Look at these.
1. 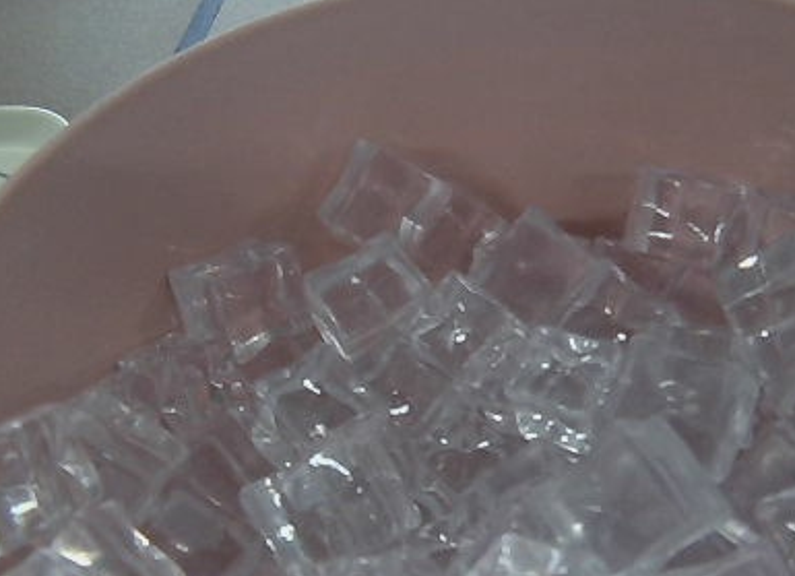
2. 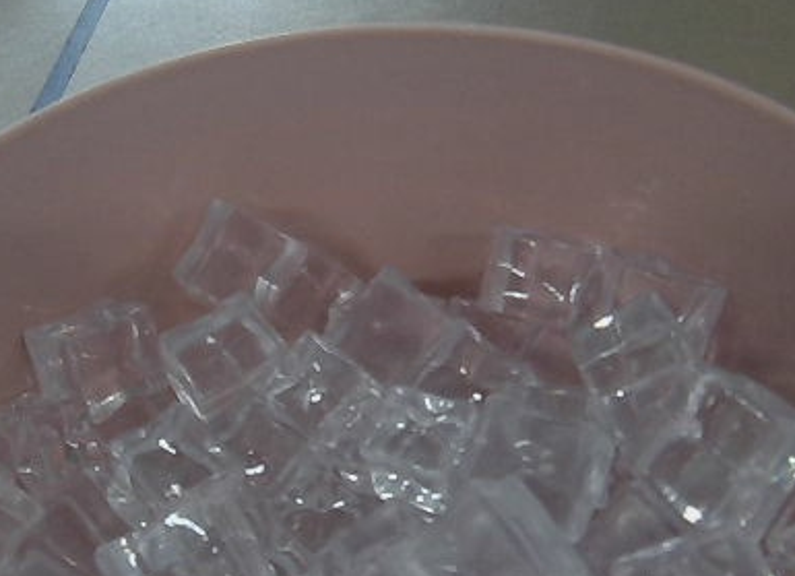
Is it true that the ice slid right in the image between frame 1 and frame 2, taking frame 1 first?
No.
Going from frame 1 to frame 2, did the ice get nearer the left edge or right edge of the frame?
Left edge.
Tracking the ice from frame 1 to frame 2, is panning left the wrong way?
No.
